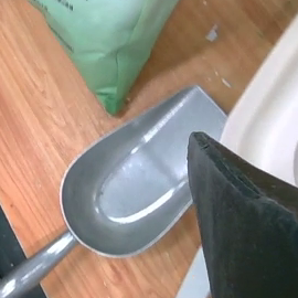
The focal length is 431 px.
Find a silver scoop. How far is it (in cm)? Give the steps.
Pixel: (132, 194)
Opposite edges: (63, 179), (138, 253)
Apparent span = √((138 − 63)² + (253 − 179)²) = 105 px
Real span ≈ 7.4 cm
Distance from the camera = focal length × real span ÷ apparent span = 431 × 7.4 ÷ 105 = 30.4 cm
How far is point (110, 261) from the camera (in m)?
0.333
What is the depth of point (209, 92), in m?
0.343
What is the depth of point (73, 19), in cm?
29.0
